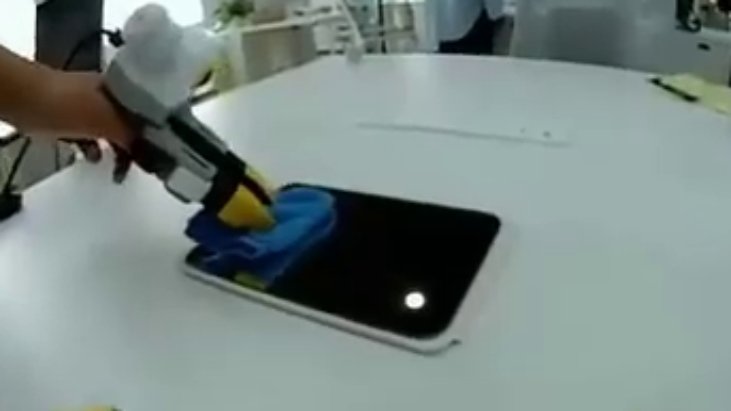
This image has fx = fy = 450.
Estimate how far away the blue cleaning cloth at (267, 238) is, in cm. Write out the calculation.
Real span ≈ 11.1 cm
Edges: (202, 255), (332, 222)
Span in pixels = √((332 - 202)² + (255 - 222)²) = 134 px
Distance = focal length · real span / span in pixels = 450 · 11.1 / 134 = 37.3 cm
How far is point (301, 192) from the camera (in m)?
0.396
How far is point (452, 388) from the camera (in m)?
0.220
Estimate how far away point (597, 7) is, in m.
0.938
